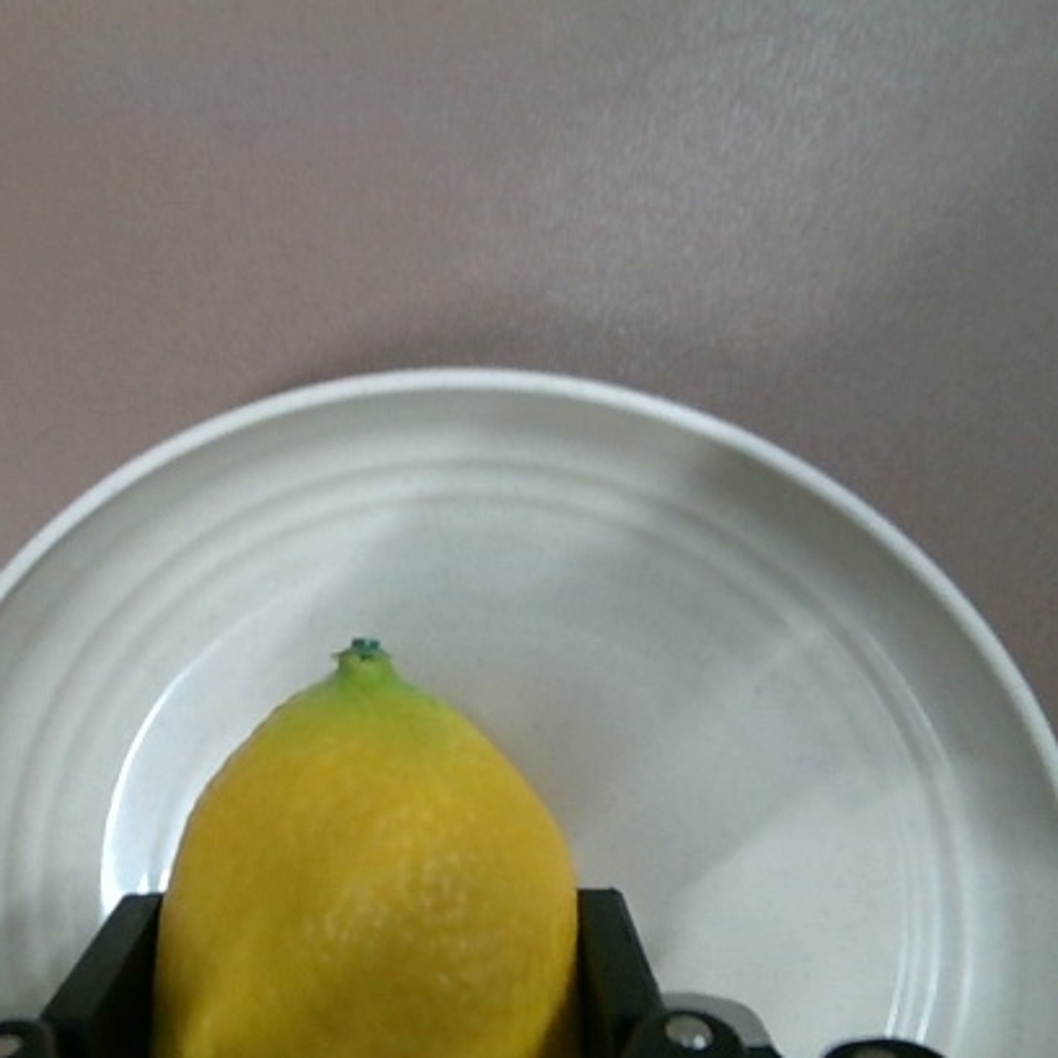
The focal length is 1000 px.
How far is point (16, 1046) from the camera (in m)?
0.11
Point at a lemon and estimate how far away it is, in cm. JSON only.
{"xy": [366, 953], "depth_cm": 12.2}
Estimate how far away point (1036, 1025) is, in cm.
16.6
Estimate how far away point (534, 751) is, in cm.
17.9
